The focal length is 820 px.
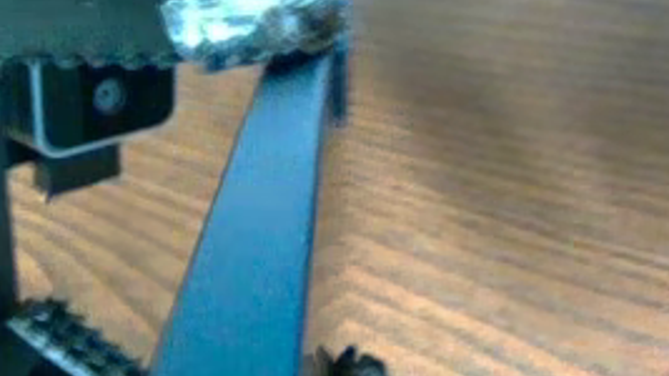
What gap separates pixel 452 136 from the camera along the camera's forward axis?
347mm

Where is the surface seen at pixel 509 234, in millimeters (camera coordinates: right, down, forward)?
(65, 17, 320)

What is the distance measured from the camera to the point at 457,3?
373 mm

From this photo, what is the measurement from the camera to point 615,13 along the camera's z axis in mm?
339

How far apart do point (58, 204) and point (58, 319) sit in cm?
27.3

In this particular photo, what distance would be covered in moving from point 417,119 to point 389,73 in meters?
0.029

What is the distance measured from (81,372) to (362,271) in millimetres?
191

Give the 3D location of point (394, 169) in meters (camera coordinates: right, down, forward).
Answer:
(0.024, -0.008, 0.352)

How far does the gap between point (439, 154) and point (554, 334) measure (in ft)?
0.289

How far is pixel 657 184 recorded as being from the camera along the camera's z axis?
30.5 cm

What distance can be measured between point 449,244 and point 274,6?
24.8 cm

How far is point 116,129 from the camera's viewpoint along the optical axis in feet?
0.632

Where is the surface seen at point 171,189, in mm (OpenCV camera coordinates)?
(-82, 1, 400)

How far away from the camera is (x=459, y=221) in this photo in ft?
1.084

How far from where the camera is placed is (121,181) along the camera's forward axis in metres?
0.416

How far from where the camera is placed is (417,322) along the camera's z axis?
0.321 metres

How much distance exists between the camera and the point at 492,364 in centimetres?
30.3
